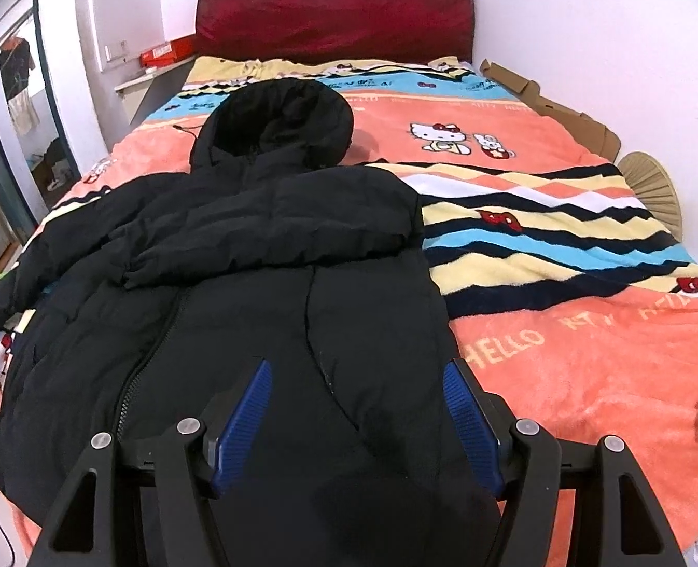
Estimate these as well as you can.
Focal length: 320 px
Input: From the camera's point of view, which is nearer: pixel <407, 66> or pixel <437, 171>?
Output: pixel <437, 171>
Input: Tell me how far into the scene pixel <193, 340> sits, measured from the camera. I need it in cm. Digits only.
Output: 23.5
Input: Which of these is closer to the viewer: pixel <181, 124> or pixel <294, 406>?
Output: pixel <294, 406>
